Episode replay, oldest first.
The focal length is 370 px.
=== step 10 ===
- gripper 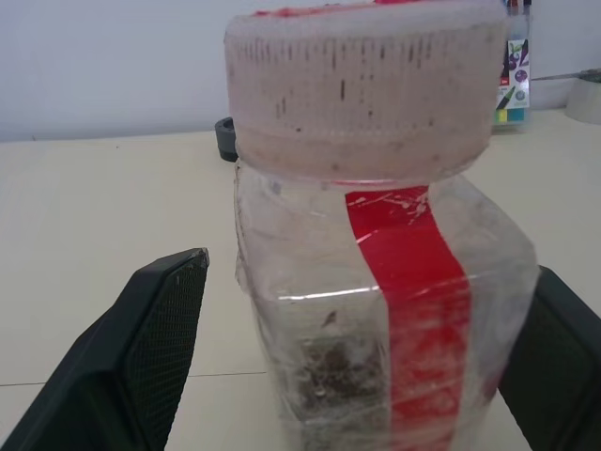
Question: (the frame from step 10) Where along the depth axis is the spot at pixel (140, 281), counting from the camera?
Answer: roughly 2.9 inches

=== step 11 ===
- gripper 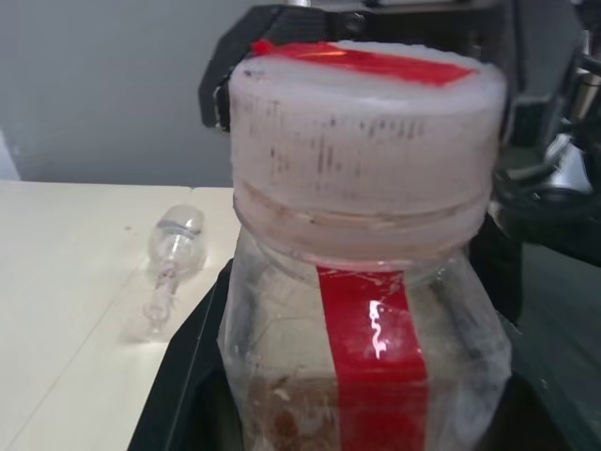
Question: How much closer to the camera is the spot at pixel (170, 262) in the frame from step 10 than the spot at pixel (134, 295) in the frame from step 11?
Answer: 12.4 inches

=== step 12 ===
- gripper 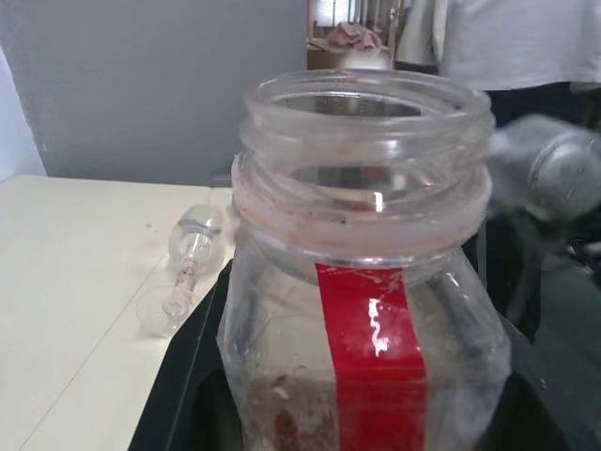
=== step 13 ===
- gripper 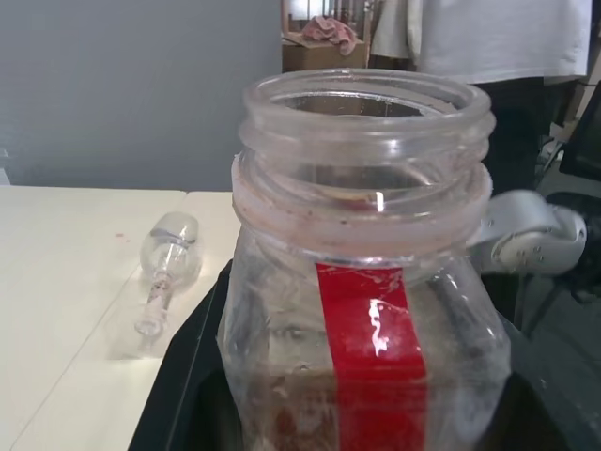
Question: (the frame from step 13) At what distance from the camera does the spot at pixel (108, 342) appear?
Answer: roughly 13.6 inches

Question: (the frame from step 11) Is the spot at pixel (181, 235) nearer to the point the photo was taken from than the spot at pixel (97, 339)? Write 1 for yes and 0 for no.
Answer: 0

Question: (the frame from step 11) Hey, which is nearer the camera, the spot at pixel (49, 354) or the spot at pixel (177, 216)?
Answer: the spot at pixel (49, 354)

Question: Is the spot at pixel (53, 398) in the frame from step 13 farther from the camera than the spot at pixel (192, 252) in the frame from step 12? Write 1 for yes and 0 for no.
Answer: 0

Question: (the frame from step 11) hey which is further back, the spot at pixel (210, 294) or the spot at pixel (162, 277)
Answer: the spot at pixel (162, 277)

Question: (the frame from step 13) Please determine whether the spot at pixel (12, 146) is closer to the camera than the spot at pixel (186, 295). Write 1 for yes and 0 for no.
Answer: 0

